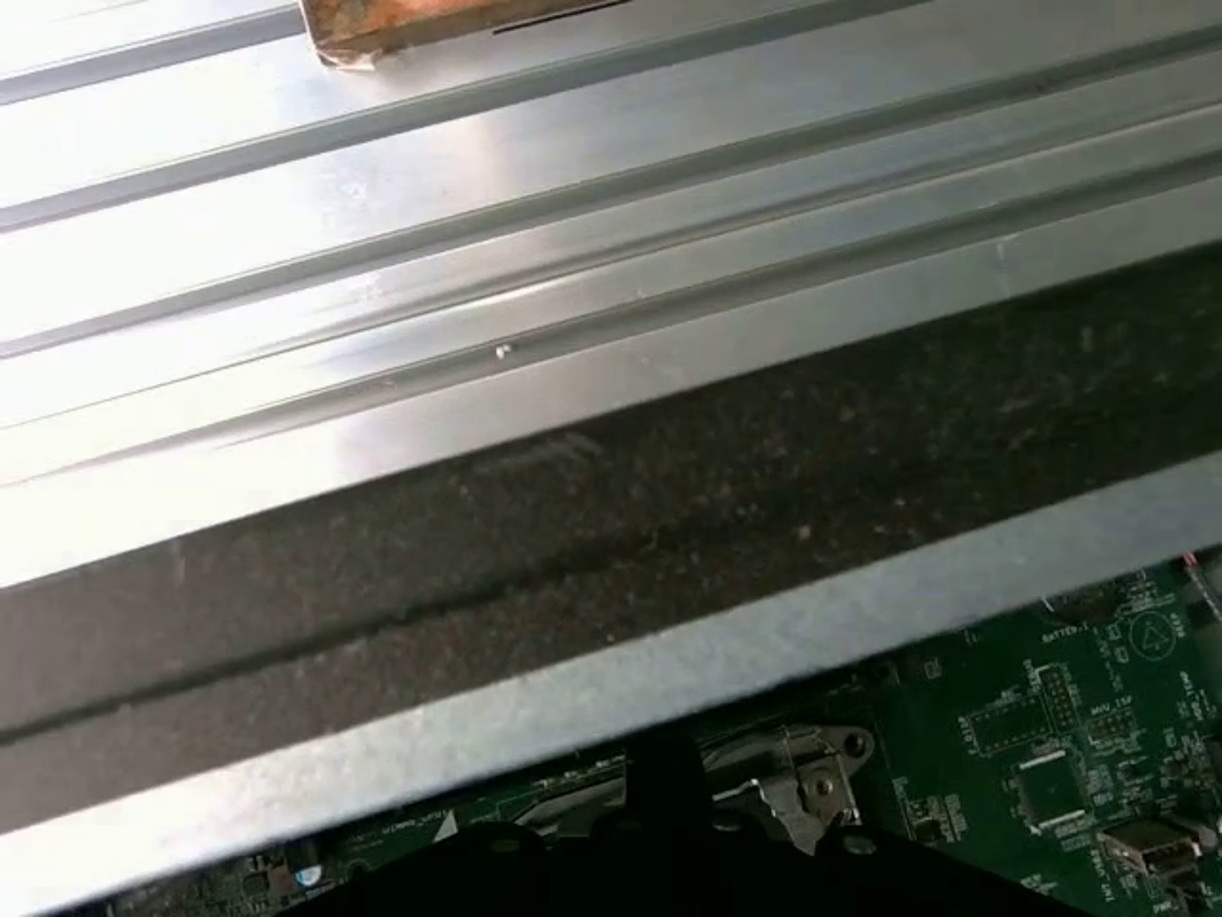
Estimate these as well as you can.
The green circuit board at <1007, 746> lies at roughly 0.191 m from the camera.
